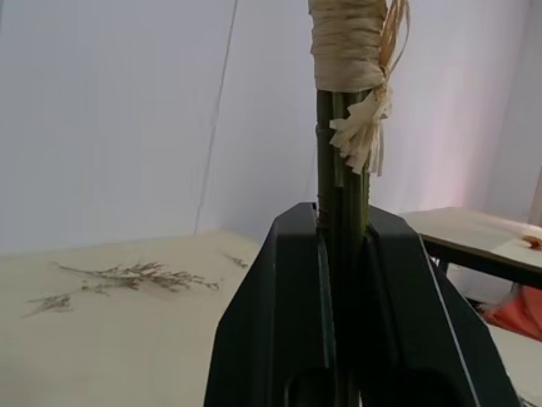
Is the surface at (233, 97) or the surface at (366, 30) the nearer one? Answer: surface at (366, 30)
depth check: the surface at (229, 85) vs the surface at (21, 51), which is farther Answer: surface at (229, 85)
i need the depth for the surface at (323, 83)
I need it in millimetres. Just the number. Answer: 76
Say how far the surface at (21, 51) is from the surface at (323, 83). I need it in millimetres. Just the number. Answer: 634
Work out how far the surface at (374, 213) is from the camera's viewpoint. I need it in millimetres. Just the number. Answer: 82
